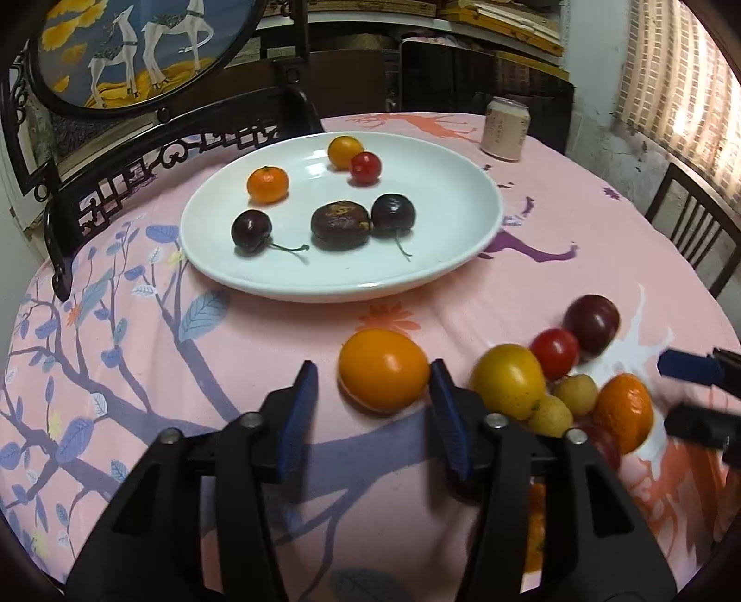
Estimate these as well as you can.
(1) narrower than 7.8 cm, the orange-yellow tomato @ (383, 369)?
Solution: Yes
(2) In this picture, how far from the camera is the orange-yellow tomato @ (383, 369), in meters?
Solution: 0.108
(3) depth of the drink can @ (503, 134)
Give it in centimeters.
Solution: 32.2
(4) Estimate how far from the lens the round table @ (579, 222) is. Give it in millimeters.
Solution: 244
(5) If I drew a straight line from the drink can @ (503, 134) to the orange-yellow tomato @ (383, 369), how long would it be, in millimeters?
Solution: 377
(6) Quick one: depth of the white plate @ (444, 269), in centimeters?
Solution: 13.7
